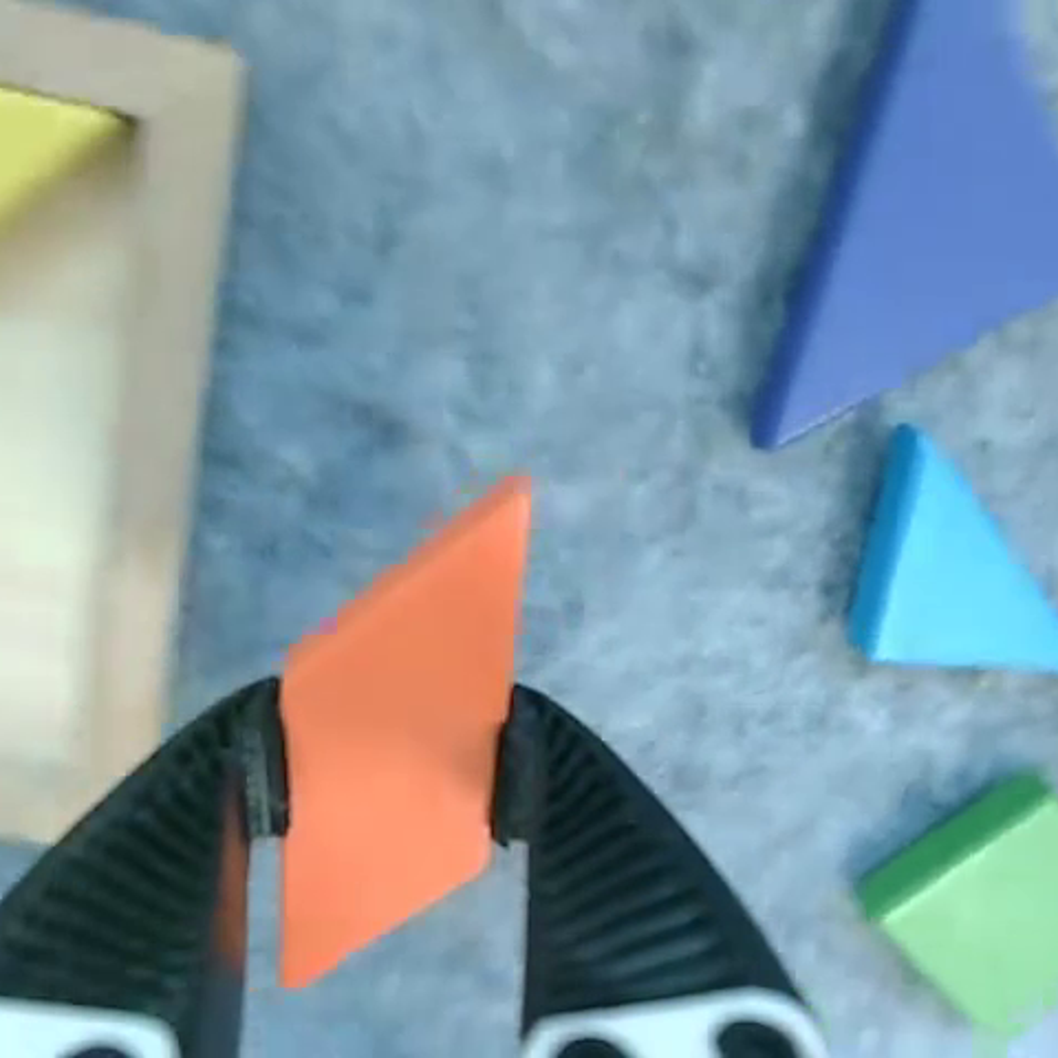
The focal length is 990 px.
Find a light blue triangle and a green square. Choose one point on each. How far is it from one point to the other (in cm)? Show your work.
Light blue triangle: at (957, 583), depth ≈ 14.0 cm
Green square: at (1001, 893), depth ≈ 15.8 cm
Difference in the image plane ≈ 5.3 cm
Depth difference = 15.8 - 14.0 = 1.8 cm
Distance = √(difference in the image plane² + depth difference²) = √(5.3² + 1.8²) = 5.6 cm
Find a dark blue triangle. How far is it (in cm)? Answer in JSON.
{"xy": [948, 210], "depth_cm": 12.2}
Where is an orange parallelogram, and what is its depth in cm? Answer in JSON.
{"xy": [397, 715], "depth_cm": 11.5}
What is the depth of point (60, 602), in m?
0.153
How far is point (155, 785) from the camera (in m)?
0.101
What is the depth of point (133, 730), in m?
0.157
